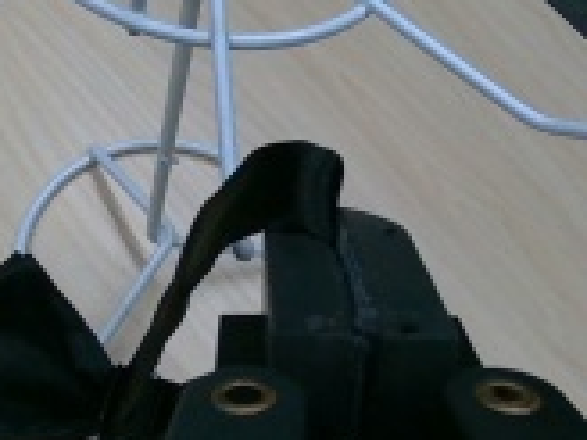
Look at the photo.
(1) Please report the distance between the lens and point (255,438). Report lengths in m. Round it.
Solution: Around 0.07 m.
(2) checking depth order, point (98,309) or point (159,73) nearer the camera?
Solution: Point (98,309) is the nearer one.
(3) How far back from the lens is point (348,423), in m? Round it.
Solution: 0.08 m or so.
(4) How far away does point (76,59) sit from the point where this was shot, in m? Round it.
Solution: I'd estimate 0.40 m.
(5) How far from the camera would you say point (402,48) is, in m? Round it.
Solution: Depth: 0.46 m.
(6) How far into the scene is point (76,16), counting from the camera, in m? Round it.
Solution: Depth: 0.42 m.
